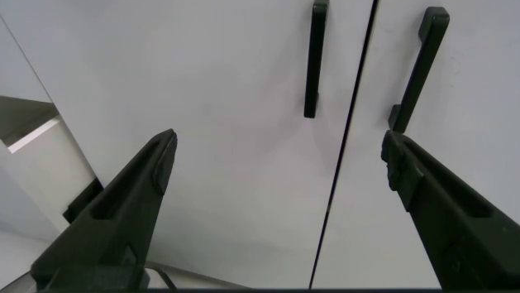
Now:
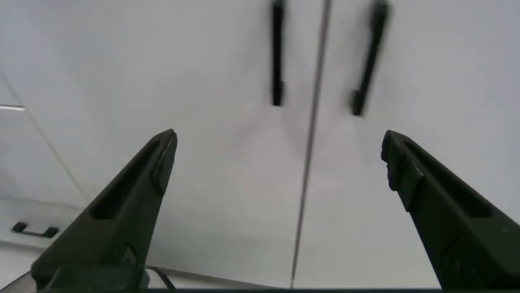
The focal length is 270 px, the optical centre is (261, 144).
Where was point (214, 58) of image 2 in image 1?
[247, 62]
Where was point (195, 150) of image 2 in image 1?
[219, 153]
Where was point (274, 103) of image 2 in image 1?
[305, 115]
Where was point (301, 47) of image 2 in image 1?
[340, 55]
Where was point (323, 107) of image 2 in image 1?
[358, 118]
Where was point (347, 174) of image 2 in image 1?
[377, 189]
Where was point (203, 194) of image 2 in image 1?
[224, 198]
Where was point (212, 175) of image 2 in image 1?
[235, 180]
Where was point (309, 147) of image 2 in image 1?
[339, 159]
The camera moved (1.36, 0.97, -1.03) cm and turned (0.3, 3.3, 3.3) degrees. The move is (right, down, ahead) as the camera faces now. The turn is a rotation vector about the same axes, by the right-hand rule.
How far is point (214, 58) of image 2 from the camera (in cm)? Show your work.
Same point in image 1: (247, 62)
Lens distortion: small
Corrected for the turn = (247, 62) rotated by (-0.3, -3.3, -3.3) degrees = (227, 65)
Disparity in x = 227 − 214 = 13 px
Pixels from centre = 227 − 261 = -34 px
Depth = (focal length × move right − pixels from centre × move ahead) / disparity = (270 × 1.36 − (-34) × (-1.03)) / 13 = (367.2 − 35.02) / 13 = 332.18 / 13 = 25.6 cm
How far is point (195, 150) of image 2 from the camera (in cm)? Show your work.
Same point in image 1: (219, 153)
Lens distortion: small
Corrected for the turn = (219, 153) rotated by (-0.3, -3.3, -3.3) degrees = (204, 157)
Disparity in x = 204 − 195 = 9 px, too small to triangulate
Estimated depth ≈ 34.6 cm
